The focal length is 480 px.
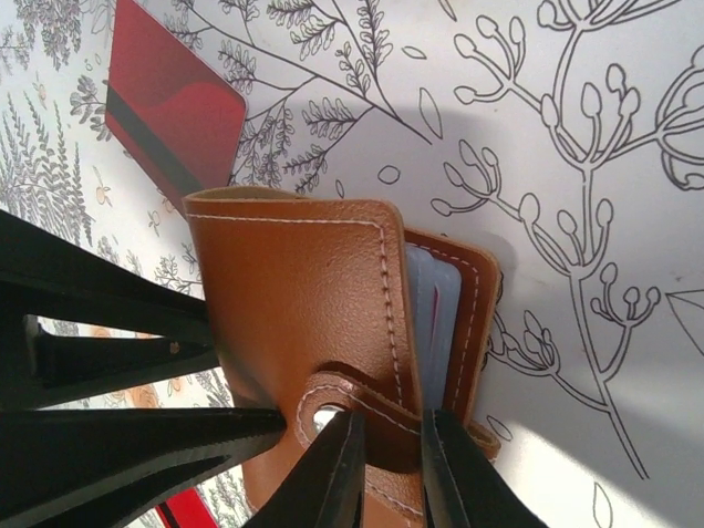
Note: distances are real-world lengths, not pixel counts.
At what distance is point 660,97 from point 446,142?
3.9 centimetres

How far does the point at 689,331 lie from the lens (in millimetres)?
73

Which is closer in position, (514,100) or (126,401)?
(514,100)

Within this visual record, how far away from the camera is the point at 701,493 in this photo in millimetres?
76

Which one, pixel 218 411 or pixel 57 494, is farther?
pixel 218 411

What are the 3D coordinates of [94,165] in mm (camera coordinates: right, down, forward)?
(-115, -44, 222)

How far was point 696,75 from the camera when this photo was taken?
6.7cm

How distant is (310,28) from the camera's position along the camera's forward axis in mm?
118

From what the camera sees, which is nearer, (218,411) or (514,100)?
(514,100)

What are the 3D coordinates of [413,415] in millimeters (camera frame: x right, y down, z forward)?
(12, 29, 91)

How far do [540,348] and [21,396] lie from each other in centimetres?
13.8

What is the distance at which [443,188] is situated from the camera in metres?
0.100

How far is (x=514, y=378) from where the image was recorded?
0.096 meters

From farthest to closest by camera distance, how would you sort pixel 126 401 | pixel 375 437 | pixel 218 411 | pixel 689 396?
1. pixel 126 401
2. pixel 218 411
3. pixel 375 437
4. pixel 689 396

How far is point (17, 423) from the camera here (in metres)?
0.090

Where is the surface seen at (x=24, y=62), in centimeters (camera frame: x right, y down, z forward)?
(-16.9, -10.4, 25.9)

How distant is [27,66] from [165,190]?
5.75 inches

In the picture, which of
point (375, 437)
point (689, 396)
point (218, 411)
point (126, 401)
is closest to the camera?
point (689, 396)

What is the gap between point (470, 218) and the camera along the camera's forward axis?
97mm

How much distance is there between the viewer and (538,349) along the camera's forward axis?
0.092 meters

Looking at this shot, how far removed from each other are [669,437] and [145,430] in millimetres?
102

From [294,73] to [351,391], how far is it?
0.268ft

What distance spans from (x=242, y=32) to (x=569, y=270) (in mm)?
109
